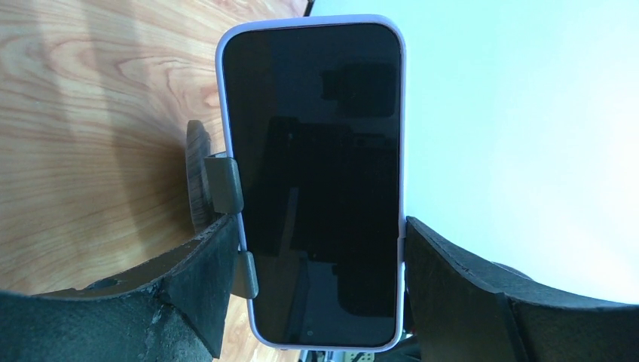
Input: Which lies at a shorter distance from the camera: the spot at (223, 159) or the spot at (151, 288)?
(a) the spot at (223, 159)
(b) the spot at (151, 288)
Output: (b)
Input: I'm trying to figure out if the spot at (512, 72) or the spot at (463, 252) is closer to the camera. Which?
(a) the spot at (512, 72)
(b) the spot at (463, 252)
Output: (b)
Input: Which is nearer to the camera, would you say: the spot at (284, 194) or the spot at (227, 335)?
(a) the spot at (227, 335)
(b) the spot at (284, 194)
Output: (b)
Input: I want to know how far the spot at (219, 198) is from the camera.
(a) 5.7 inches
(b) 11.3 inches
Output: (a)
